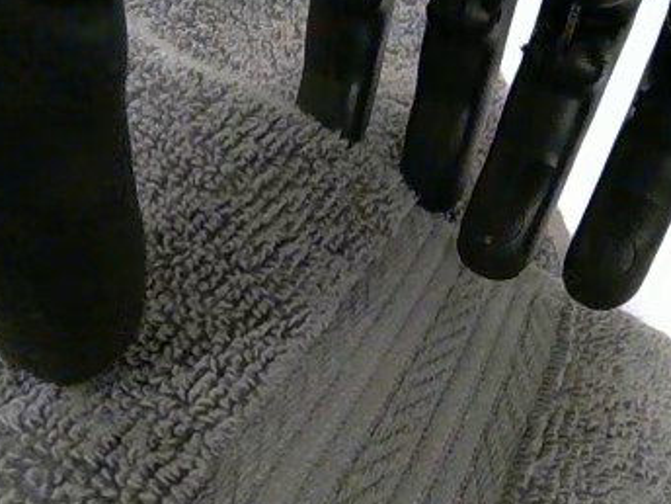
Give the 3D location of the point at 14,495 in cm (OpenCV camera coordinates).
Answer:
(-4.1, 3.1, 9.6)

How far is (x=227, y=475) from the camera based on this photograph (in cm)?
10.3

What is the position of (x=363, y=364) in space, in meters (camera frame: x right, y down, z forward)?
(0.005, 0.018, 0.122)

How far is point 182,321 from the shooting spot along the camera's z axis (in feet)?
0.398

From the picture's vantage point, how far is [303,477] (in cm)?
10.6

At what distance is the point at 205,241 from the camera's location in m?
0.135

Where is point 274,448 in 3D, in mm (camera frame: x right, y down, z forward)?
(-9, 28, 107)

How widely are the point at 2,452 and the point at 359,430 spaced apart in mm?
50

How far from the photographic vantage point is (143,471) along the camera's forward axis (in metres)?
0.100

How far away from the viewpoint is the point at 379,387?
0.392 feet

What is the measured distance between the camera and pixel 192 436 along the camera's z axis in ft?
0.346

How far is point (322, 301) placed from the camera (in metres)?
0.127

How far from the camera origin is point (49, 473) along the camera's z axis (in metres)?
0.098
